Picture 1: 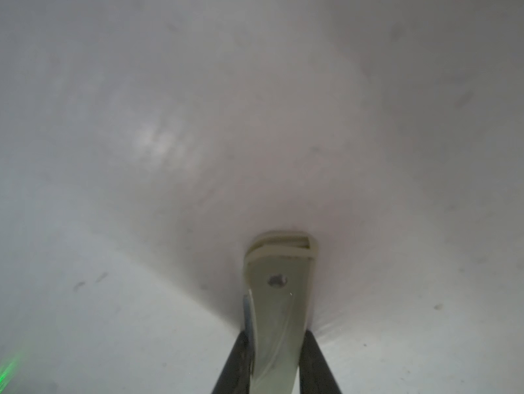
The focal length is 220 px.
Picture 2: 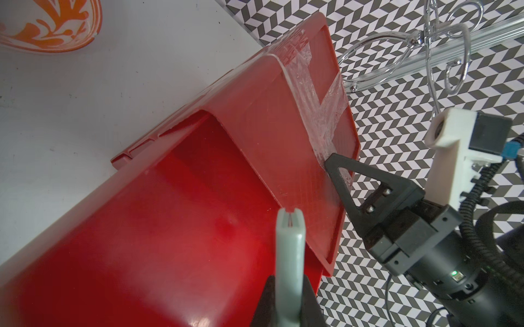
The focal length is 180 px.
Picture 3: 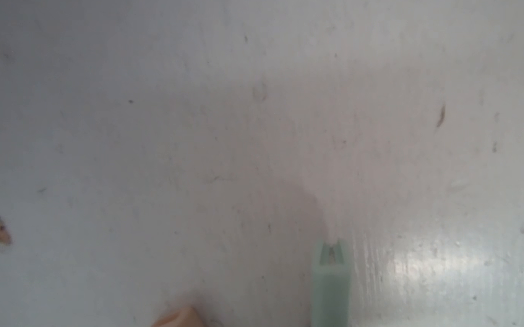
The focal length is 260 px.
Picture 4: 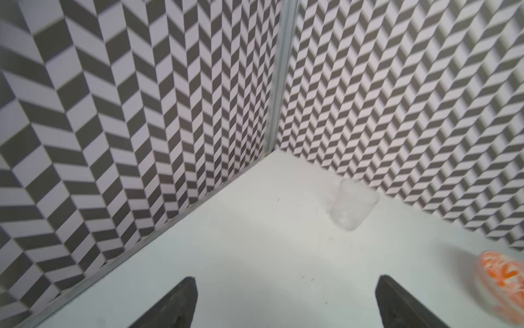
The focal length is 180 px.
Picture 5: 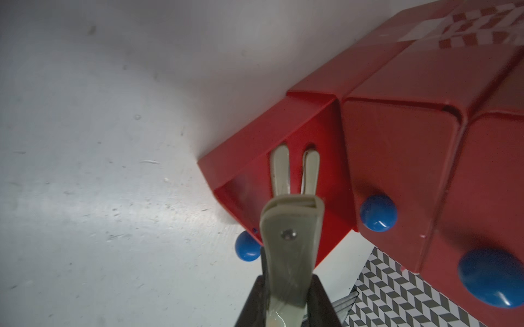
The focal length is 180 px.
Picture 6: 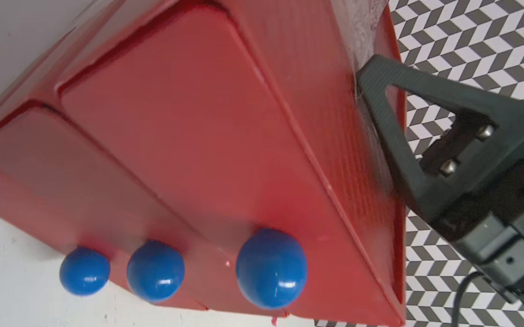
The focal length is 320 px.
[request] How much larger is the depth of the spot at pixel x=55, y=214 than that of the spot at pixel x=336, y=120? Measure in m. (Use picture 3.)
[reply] Approximately 0.022 m.
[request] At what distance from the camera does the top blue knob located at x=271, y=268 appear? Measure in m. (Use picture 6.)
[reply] Approximately 0.122 m.
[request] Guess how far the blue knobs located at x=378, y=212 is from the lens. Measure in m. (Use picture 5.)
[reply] Approximately 0.159 m.
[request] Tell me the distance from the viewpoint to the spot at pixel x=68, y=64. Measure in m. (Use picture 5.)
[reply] Approximately 0.105 m.
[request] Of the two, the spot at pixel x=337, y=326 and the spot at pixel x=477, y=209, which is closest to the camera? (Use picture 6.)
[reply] The spot at pixel x=477, y=209.
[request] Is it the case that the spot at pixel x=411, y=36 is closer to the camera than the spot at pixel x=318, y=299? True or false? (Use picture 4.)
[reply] False.
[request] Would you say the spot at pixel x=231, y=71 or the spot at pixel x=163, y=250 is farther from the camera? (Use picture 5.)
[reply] The spot at pixel x=163, y=250.
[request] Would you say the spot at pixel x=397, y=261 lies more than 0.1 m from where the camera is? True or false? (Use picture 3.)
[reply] False.
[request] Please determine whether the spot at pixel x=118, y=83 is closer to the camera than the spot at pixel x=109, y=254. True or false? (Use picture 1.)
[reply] True.
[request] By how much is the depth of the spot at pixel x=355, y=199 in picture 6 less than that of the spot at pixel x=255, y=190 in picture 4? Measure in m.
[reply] 0.368 m.
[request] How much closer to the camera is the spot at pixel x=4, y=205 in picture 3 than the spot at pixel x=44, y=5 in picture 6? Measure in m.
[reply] 0.151 m.
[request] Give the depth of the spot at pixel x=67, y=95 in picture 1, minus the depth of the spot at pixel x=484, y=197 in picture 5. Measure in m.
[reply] -0.053 m.
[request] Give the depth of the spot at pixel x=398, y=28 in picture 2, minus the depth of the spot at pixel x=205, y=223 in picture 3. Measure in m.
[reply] 0.365 m.
